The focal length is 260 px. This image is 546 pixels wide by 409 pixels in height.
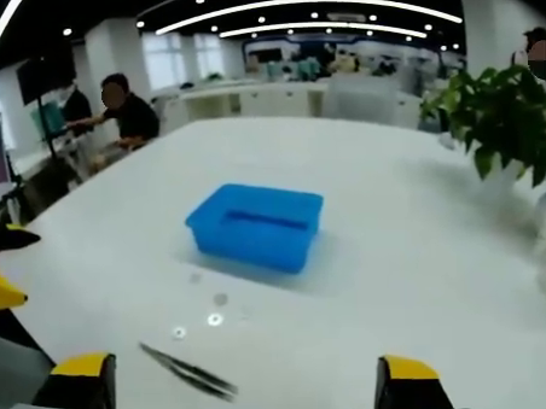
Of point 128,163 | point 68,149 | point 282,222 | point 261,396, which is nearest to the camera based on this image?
point 261,396

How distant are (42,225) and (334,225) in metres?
0.707

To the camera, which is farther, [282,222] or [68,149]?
[68,149]

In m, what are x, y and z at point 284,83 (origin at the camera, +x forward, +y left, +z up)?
(2.706, -0.160, 1.387)

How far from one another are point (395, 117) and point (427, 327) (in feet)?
4.369

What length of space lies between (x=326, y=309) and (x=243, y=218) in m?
0.214

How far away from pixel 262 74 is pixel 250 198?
4.846m

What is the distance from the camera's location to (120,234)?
410 millimetres

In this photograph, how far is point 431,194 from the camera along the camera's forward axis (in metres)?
0.481

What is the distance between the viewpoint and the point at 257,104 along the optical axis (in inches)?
101.98

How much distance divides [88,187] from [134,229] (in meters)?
0.398

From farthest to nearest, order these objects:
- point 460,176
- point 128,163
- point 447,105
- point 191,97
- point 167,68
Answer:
1. point 167,68
2. point 191,97
3. point 128,163
4. point 460,176
5. point 447,105

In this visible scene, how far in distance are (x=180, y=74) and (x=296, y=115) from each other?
3.454 m

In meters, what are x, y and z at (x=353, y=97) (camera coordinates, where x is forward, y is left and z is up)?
(1.368, -0.482, 0.638)

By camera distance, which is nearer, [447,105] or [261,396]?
[261,396]

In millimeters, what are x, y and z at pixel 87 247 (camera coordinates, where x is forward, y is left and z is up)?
(380, 343, -74)

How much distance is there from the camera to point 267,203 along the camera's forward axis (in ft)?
1.337

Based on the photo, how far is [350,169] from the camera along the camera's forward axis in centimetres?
59.2

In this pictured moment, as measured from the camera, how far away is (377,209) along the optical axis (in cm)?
43.8

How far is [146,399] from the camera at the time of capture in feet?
0.554

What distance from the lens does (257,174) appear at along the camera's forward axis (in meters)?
0.586

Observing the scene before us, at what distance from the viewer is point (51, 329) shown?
221 mm

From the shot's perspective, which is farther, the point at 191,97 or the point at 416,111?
the point at 191,97
